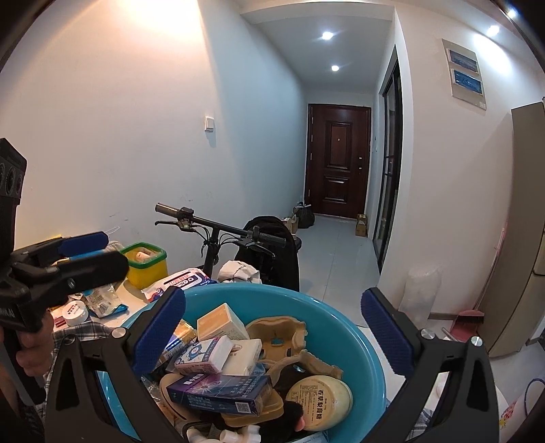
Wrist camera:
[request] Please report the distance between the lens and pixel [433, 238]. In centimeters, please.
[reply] 107.4
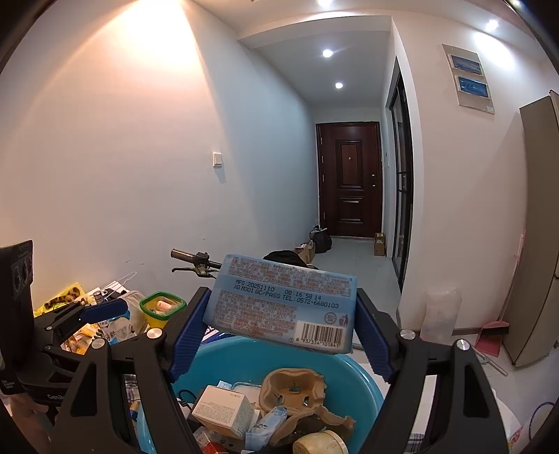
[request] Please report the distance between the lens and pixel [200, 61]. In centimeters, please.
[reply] 94.4
